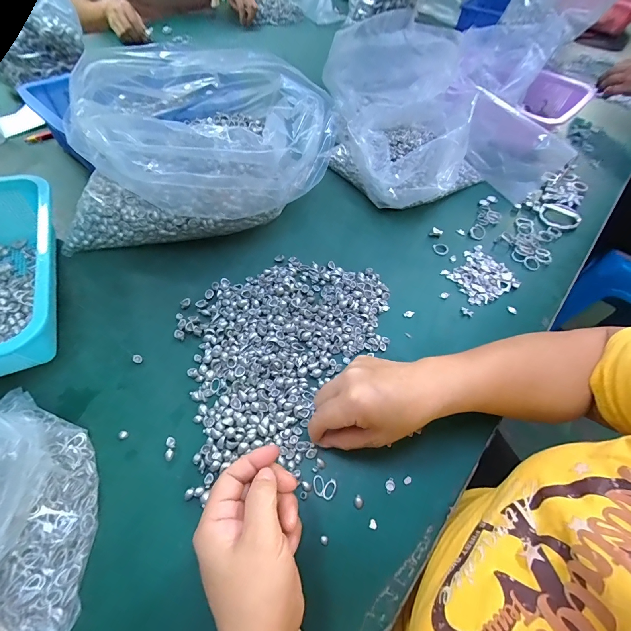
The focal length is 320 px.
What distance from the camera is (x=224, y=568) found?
0.190 meters

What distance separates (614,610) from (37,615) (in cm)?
34.8

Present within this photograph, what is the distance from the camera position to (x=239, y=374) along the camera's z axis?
0.336m

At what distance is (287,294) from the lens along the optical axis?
0.401 m

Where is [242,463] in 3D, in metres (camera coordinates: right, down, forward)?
(-0.056, 0.113, 0.242)

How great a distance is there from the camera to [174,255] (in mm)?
442

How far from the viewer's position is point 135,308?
1.265 feet

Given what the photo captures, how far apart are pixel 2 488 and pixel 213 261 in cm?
30.2

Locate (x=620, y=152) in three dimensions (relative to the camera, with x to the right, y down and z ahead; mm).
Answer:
(575, -307, 600)

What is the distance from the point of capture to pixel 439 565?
22.7 centimetres

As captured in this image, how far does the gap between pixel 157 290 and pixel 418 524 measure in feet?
1.258

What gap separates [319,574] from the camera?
253mm

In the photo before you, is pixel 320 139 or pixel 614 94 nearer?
pixel 320 139

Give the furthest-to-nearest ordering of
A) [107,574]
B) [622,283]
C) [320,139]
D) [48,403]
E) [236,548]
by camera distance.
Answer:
[622,283], [320,139], [48,403], [107,574], [236,548]

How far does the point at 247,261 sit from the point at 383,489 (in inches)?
12.83

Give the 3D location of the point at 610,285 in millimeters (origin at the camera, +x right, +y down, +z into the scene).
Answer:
(763, -77, 822)

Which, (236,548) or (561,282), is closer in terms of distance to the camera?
(236,548)

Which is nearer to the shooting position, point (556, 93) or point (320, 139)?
point (320, 139)

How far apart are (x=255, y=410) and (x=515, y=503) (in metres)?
0.224

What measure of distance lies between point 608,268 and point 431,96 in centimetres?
68.1

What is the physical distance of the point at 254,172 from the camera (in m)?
0.404

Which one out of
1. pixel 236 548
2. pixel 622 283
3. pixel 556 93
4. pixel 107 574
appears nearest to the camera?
pixel 236 548

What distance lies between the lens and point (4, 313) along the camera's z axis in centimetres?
35.3
